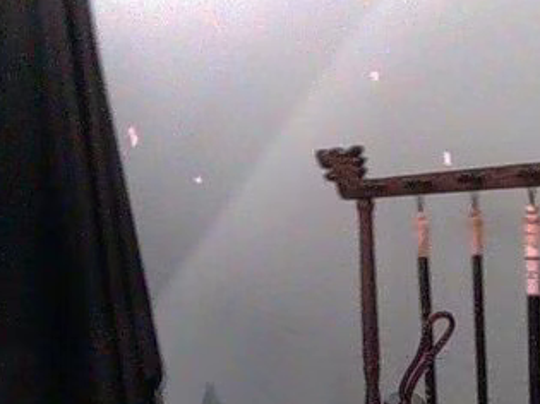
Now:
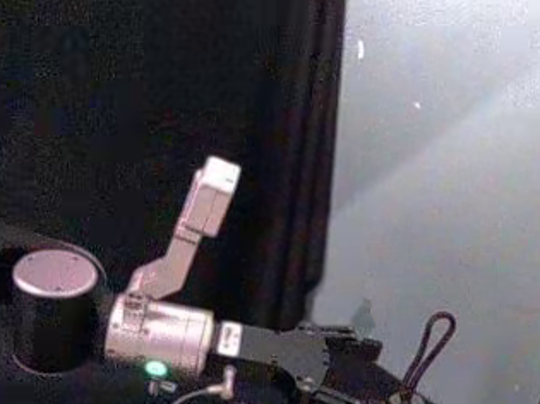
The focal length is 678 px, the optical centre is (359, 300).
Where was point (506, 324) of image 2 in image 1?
[337, 377]
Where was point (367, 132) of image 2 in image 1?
[162, 216]
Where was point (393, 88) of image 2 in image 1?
[172, 166]
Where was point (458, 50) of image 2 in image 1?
[219, 117]
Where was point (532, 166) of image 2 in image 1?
[314, 216]
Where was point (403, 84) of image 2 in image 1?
[180, 161]
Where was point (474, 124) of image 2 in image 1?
[252, 186]
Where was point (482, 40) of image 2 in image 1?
[236, 102]
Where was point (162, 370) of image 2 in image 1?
out of view
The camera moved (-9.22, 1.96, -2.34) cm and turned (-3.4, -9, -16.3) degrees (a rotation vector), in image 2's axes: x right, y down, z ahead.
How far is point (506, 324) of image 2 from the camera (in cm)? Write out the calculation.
Match in image 1: (337, 377)
Lens distortion: small
With the camera's turn undone = (337, 377) rotated by (3.4, 9, 16.3) degrees = (427, 343)
Disparity in x = 427 - 506 = -79 px
Pixels from centre = 427 - 359 = 68 px
Depth = (focal length × move right - pixels from centre × move ahead) / disparity = (678 × (-9.22) - 68 × (-2.34)) / (-79) = (-6251.16 - (-159.12)) / (-79) = -6092.04 / (-79) = 77.1 cm
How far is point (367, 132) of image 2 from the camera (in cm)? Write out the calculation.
Match in image 1: (162, 216)
Lens distortion: small
With the camera's turn undone = (162, 216) rotated by (3.4, 9, 16.3) degrees = (307, 142)
Disparity in x = 307 - 367 = -60 px
Pixels from centre = 307 - 359 = -52 px
Depth = (focal length × move right - pixels from centre × move ahead) / disparity = (678 × (-9.22) - (-52) × (-2.34)) / (-60) = (-6251.16 - 121.68) / (-60) = -6372.84 / (-60) = 106.2 cm
